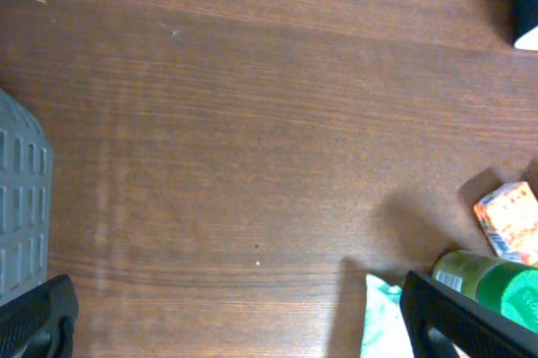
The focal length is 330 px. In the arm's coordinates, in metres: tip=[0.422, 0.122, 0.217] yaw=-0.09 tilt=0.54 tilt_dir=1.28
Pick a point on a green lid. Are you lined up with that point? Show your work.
Green lid: at (521, 292)
Spot straight below the gripper: (212, 227)
Gap right in the image ≈ 0.251 m
Gap up in the image ≈ -0.048 m
Image right, in the arm's axes = (cos(yaw), sin(yaw)) = (cos(-0.09), sin(-0.09)) = (0.996, -0.090)
Image up, in the arm's axes = (-sin(yaw), cos(yaw)) = (0.090, 0.996)
Move = gap right · image right + gap up · image up = 0.251 · (0.996, -0.090) + (-0.048) · (0.090, 0.996) = (0.246, -0.070) m
New position = tip + move = (0.422, 0.122) + (0.246, -0.070) = (0.668, 0.052) m
Length of the move = √(0.246² + (-0.070)²) = 0.256 m
Lined up (within 0.02 m)? 0.256 ≥ 0.02, so no
